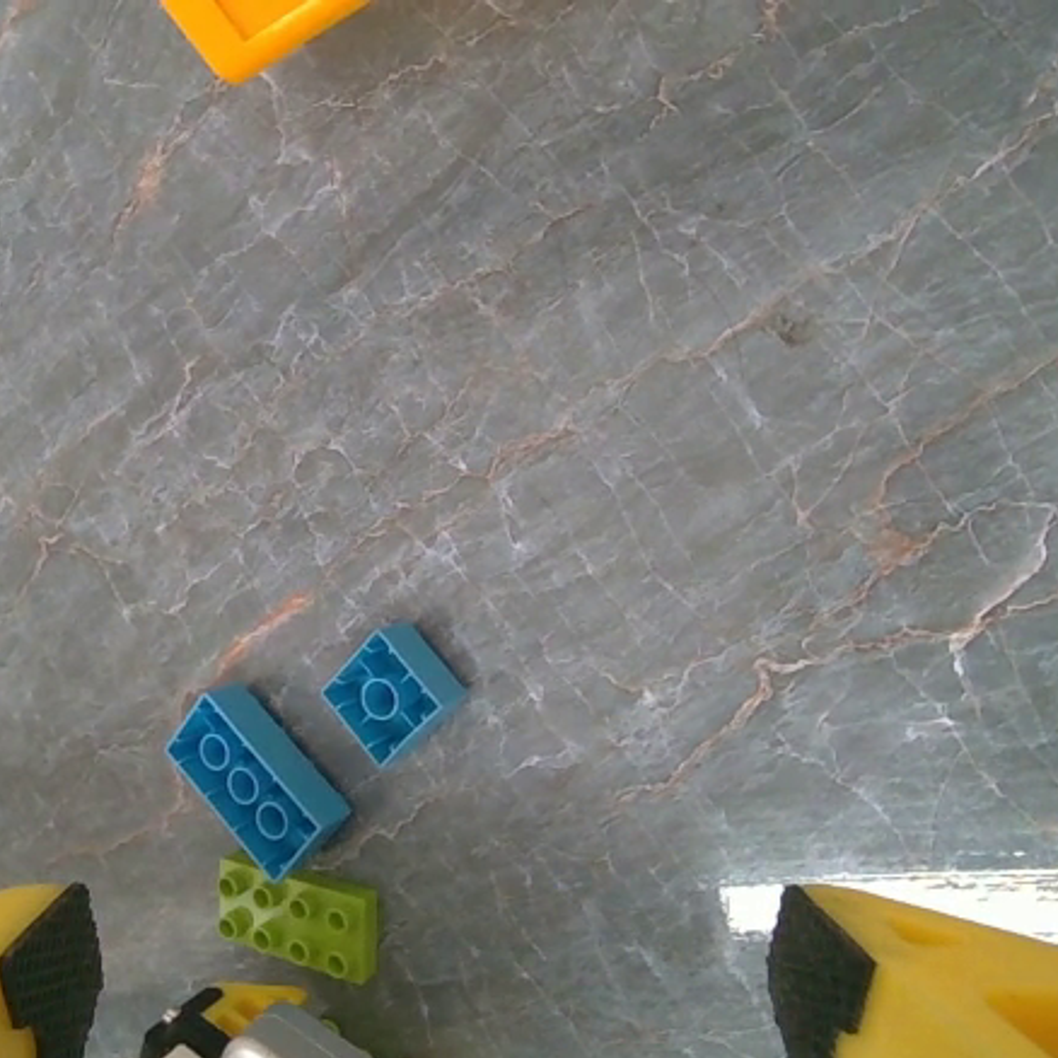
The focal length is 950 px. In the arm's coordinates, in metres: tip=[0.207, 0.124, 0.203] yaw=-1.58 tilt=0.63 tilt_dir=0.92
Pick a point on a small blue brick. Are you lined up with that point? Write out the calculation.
Small blue brick: at (394, 692)
Going straight down, the gripper lands at: (784, 645)
Error right in the image ≈ -0.110 m
Error up in the image ≈ -0.019 m
Image right, in the arm's axes = (cos(yaw), sin(yaw)) = (cos(-1.58), sin(-1.58)) = (-0.009, -1.000)
Image up, in the arm's axes = (-sin(yaw), cos(yaw)) = (1.000, -0.009)
Move = error right × image right + error up × image up = -0.110 × (-0.009, -1.000) + (-0.019) × (1.000, -0.009) = (-0.018, 0.110) m
Target = tip + move = (0.207, 0.124) + (-0.018, 0.110) = (0.189, 0.234) m
Distance to move = √((-0.018)² + 0.110²) = 0.111 m
Lined up (within 0.02 m)? 0.111 ≥ 0.02, so no
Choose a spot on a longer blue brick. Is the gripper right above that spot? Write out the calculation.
Longer blue brick: at (257, 779)
Going straight down, the gripper lands at: (784, 645)
Error right in the image ≈ -0.165 m
Error up in the image ≈ -0.056 m
Image right, in the arm's axes = (cos(yaw), sin(yaw)) = (cos(-1.58), sin(-1.58)) = (-0.009, -1.000)
Image up, in the arm's axes = (-sin(yaw), cos(yaw)) = (1.000, -0.009)
Move = error right × image right + error up × image up = -0.165 × (-0.009, -1.000) + (-0.056) × (1.000, -0.009) = (-0.055, 0.166) m
Target = tip + move = (0.207, 0.124) + (-0.055, 0.166) = (0.152, 0.290) m
Distance to move = √((-0.055)² + 0.166²) = 0.175 m
Lined up (within 0.02 m)? 0.175 ≥ 0.02, so no
